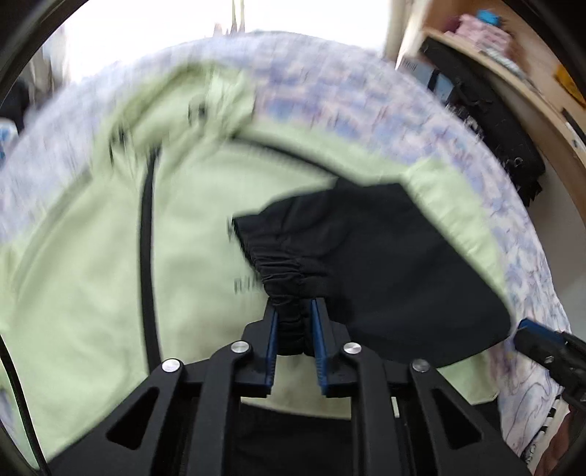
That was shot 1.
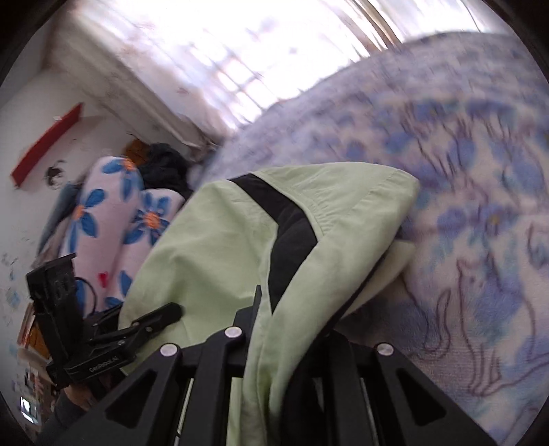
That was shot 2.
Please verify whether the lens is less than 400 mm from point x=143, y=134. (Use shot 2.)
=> no
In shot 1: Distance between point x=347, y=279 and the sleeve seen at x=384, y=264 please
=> About 30 mm.
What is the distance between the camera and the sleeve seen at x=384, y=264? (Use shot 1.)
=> 141 mm.
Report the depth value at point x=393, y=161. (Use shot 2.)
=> Estimated at 210 mm.
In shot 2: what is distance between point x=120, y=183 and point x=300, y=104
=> Straight line: 682 mm.
